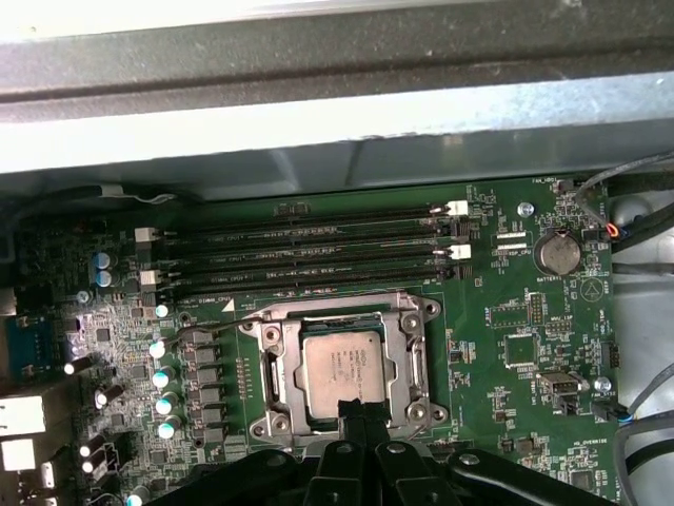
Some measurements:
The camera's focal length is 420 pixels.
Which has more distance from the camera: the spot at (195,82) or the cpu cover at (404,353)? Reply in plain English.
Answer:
Between the cpu cover at (404,353) and the spot at (195,82), the one lying at greater depth is the cpu cover at (404,353).
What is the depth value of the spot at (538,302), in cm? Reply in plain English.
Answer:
From the viewpoint of this photo, the spot at (538,302) is 21.4 centimetres away.
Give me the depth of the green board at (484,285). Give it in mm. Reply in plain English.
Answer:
The camera sees the green board at (484,285) at a depth of 213 millimetres.
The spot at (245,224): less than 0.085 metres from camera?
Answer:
No
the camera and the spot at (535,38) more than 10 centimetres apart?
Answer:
No
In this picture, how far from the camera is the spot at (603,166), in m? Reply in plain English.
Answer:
The spot at (603,166) is at a depth of 0.199 metres.
